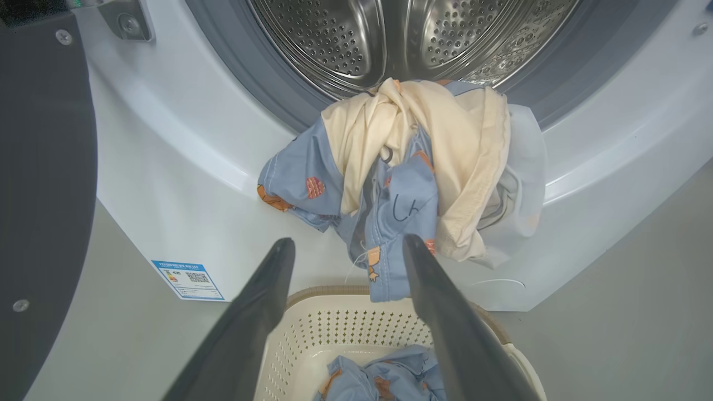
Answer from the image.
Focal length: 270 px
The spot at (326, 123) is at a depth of 8.6 in.
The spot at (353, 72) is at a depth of 22.1 in.
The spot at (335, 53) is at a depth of 21.5 in.
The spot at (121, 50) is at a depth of 7.5 in.
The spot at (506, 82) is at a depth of 11.0 in.
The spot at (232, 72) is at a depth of 8.0 in.
